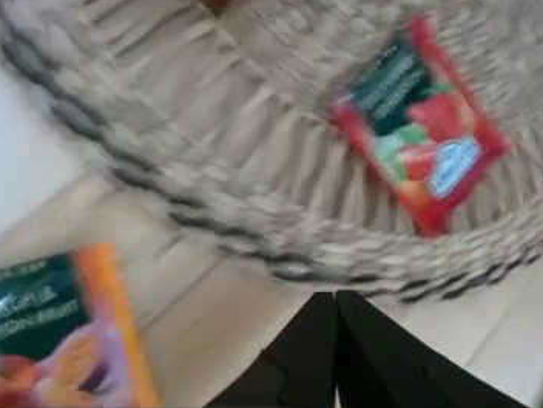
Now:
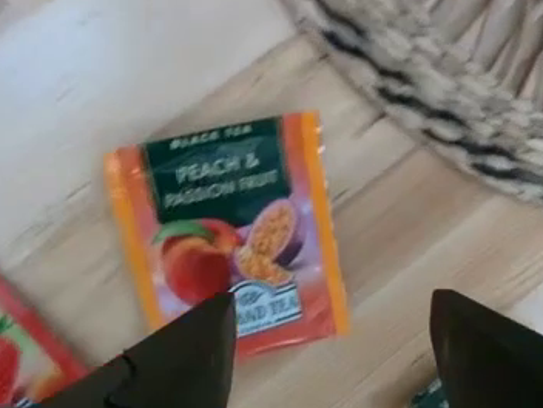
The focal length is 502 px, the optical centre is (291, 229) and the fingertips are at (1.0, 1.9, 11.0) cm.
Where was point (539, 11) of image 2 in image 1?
[314, 135]
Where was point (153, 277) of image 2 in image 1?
out of view
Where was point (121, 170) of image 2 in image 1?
out of view
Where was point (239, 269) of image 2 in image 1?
[42, 401]
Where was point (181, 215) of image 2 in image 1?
out of view
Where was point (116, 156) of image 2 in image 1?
out of view
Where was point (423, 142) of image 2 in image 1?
[224, 257]
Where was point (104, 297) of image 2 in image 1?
out of view
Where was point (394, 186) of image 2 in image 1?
[199, 300]
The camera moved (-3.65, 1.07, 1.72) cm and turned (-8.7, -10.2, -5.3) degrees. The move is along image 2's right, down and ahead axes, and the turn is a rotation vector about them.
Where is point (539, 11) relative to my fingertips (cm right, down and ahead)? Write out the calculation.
In image 1: (314, 135)
Lens distortion: small
Without the rotation = (314, 135) rotated by (8.7, 10.2, 5.3) degrees = (421, 56)
Shift in x = 421 - 539 = -118 px
Pixels from centre = 421 - 291 = 130 px
Depth = (focal length × move right - pixels from centre × move ahead) / shift = (502 × (-3.65) - 130 × 1.72) / (-118) = (-1832.3 - 223.6) / (-118) = -2055.9 / (-118) = 17.4 cm
Right of the camera = (x - centre x) × depth / focal length = (539 - 291) × 17.4 / 502 = 8.6 cm
Down from the camera = (y - centre y) × depth / focal length = (11 - 229) × 17.4 / 502 = -7.6 cm
From the fingertips = (right, down, depth) - fingertips = (8.6, -7.6, 17.4) - (1.0, 1.9, 11.0) = (7.6, -9.5, 6.4) cm
If I closed now, would that point be between the fingertips? no
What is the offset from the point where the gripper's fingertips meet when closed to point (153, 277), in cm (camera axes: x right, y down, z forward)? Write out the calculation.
In image 1: out of view, so can't triangulate
Depth ≈ 15.3 cm
Right of the camera = (x - centre x) × depth / focal length = (153 - 291) × 15.3 / 502 = -4.2 cm
Down from the camera = (y - centre y) × depth / focal length = (277 - 229) × 15.3 / 502 = 1.5 cm
From the fingertips = (right, down, depth) - fingertips = (-4.2, 1.5, 15.3) - (1.0, 1.9, 11.0) = (-5.2, -0.4, 4.3) cm
If I closed now, would that point be between the fingertips? no
